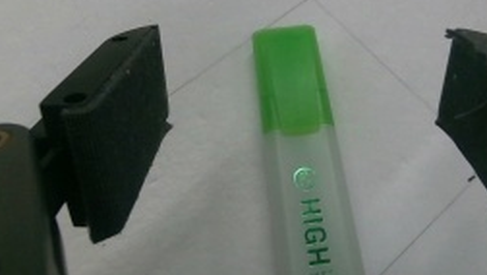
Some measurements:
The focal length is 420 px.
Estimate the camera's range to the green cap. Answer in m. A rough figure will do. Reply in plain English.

Around 0.14 m.

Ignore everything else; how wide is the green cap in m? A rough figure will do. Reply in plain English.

Approximately 0.02 m.

